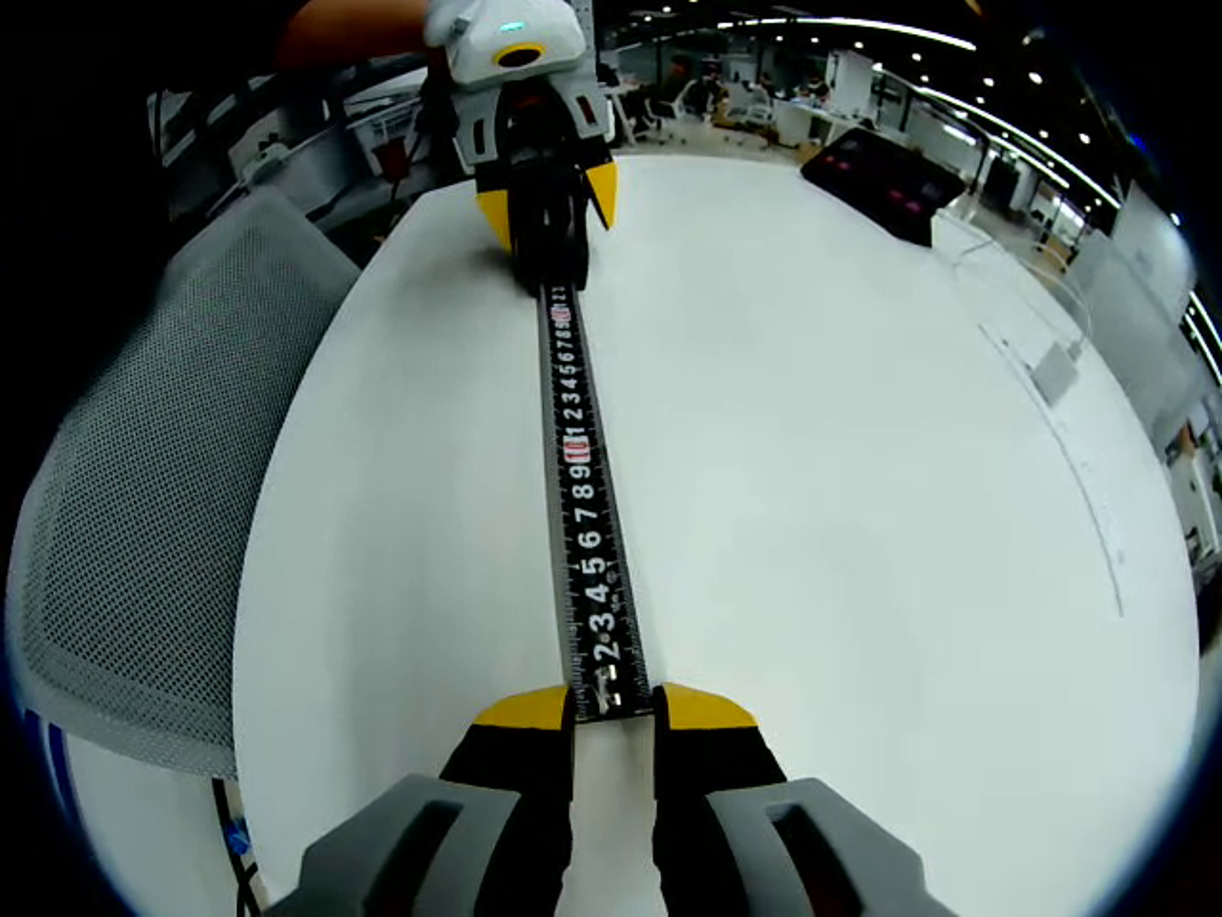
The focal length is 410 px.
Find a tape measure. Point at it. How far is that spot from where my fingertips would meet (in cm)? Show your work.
Where the fingertips would meet: at (627, 670), depth ≈ 12.5 cm
Tape measure: at (608, 679), depth ≈ 11.5 cm
Forward = object depth - fingertip depth = 11.5 - 12.5 = -1.0 cm
Right of the fingertips ≈ -0.6 cm
Down from the fingertips ≈ -0.2 cm
Distance = √(forward² + right² + down²) = √((-1.0)² + (-0.6)² + (-0.2)²) = 1.2 cm
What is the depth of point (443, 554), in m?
0.151
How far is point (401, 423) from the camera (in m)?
0.189
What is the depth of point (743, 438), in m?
0.170
